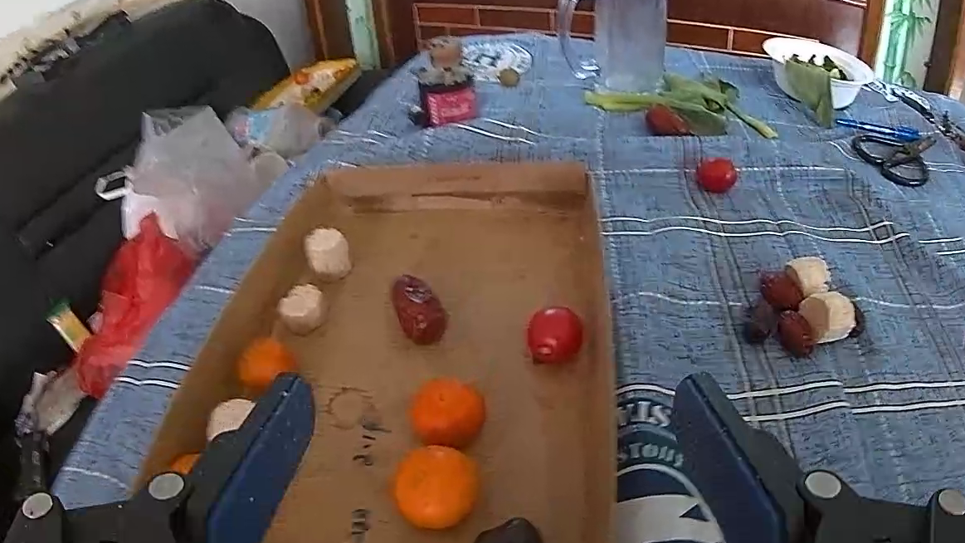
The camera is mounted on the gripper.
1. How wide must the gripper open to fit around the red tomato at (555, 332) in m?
0.028 meters
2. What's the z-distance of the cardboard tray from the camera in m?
0.344 meters
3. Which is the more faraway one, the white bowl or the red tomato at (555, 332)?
the white bowl
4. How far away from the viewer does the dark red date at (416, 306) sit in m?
0.268 meters
